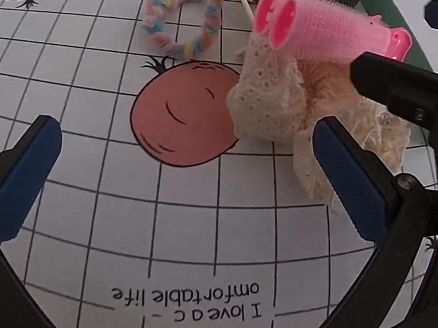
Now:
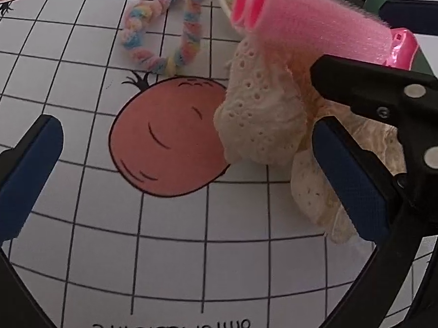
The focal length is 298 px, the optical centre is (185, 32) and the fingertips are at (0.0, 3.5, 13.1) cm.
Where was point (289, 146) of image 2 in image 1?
[291, 127]
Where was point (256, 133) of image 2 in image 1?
[263, 116]
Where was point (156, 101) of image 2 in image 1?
[173, 82]
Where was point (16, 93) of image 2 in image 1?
[43, 77]
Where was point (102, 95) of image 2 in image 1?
[123, 78]
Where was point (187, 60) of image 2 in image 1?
[204, 47]
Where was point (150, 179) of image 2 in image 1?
[167, 151]
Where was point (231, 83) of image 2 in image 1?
[244, 70]
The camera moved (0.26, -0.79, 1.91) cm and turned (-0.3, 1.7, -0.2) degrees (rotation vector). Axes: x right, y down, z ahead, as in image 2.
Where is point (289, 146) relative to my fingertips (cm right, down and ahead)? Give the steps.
Match in image 1: (291, 127)
Lens distortion: too large to triangulate
Depth by eye ≈ 11.3 cm
Right of the camera ≈ 4.4 cm
Down from the camera ≈ 4.8 cm
Offset = (right, down, depth) − fingertips = (4.4, 4.8, 11.3) − (0.0, 3.5, 13.1) = (4.4, 1.3, -1.8) cm
Between the fingers? maybe
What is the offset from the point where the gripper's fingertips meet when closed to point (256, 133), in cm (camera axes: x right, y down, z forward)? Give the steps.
Match in image 1: (263, 116)
Lens distortion: too large to triangulate
Depth by eye ≈ 11.2 cm
Right of the camera ≈ 2.8 cm
Down from the camera ≈ 4.0 cm
Offset = (right, down, depth) − fingertips = (2.8, 4.0, 11.2) − (0.0, 3.5, 13.1) = (2.8, 0.5, -1.9) cm
Between the fingers? maybe
